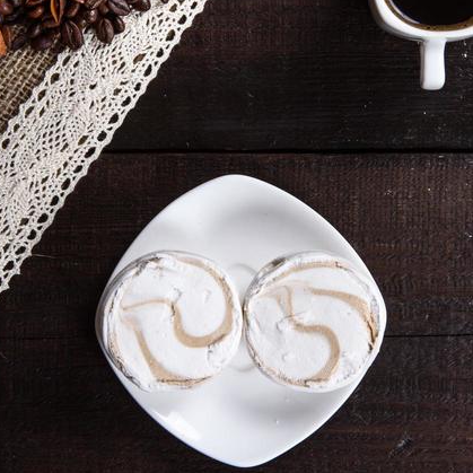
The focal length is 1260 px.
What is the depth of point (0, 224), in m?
0.599
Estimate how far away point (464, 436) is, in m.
0.614
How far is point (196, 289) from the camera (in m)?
0.539
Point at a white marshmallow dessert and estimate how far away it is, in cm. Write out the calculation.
Position in the image: (172, 321)
Opposite edges: (122, 371), (220, 269)
Apparent span = sqrt((220 - 122)^2 + (371 - 269)^2) = 141 px
True span: about 6.1 cm
Distance from the camera = focal length * true span / apparent span = 1260 * 6.1 / 141 = 54.5 cm
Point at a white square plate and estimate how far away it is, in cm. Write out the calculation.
Position in the image: (241, 386)
Opposite edges: (238, 176), (243, 467)
Apparent span = sqrt((243 - 238)^2 + (467 - 176)^2) = 291 px
True span: about 13.5 cm
Distance from the camera = focal length * true span / apparent span = 1260 * 13.5 / 291 = 58.5 cm
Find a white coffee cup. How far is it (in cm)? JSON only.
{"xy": [455, 29], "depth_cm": 55.0}
